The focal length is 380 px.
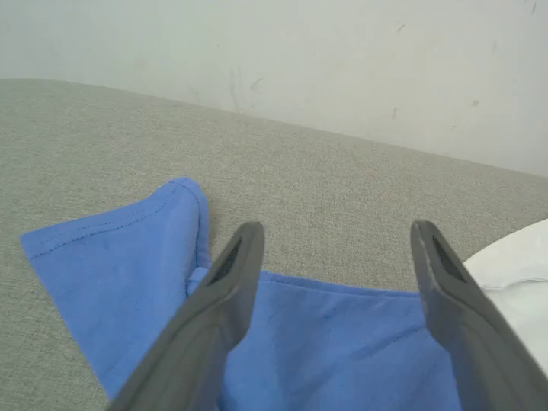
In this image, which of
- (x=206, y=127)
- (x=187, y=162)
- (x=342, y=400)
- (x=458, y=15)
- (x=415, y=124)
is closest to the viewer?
(x=342, y=400)

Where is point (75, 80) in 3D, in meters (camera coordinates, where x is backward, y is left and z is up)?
(-0.654, 0.313, 0.201)

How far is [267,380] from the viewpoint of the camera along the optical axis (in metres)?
0.169

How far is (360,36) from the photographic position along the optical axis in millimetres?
530

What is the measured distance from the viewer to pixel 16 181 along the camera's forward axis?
30.4 centimetres

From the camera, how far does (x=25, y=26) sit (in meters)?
0.614

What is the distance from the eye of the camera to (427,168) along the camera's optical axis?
1.295 ft

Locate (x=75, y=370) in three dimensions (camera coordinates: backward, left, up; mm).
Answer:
(-197, 90, -75)

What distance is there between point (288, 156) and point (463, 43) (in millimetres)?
352

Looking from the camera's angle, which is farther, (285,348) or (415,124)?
(415,124)

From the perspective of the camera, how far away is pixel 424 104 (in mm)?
572

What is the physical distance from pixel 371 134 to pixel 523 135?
26.3cm

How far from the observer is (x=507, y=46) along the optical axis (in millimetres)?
495

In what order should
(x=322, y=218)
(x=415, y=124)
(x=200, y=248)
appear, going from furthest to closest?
(x=415, y=124), (x=322, y=218), (x=200, y=248)

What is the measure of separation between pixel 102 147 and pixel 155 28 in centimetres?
31.2

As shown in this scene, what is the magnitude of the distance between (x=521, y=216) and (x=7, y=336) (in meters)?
0.386

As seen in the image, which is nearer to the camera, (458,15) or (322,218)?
(322,218)

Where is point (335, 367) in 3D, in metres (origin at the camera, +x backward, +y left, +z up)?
(-0.172, -0.028, -0.073)

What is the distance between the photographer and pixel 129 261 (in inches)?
9.58

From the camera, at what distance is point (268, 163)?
35.9 centimetres

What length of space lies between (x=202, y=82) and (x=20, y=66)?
29.0 cm

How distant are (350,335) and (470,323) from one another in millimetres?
117

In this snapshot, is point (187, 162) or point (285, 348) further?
point (187, 162)
